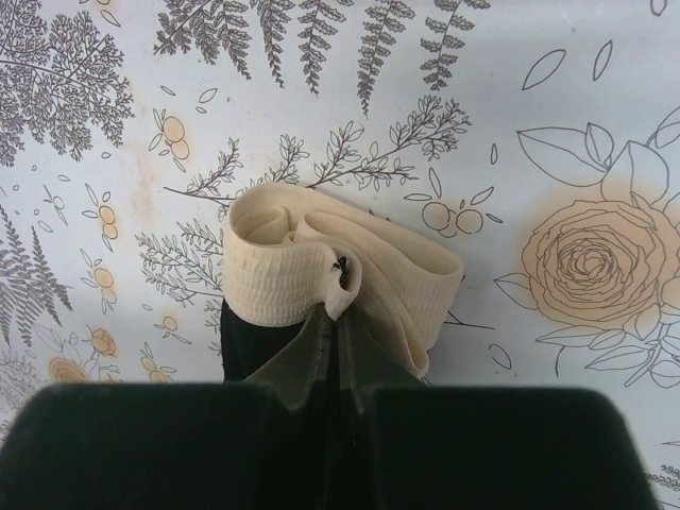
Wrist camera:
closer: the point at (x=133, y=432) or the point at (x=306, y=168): The point at (x=133, y=432)
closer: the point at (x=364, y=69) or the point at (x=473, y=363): The point at (x=364, y=69)
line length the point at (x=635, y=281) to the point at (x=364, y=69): 10.1 cm
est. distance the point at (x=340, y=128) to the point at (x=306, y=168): 1.9 cm
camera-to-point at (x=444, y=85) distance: 11.9 cm
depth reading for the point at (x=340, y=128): 13.5 cm
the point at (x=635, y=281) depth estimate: 11.9 cm
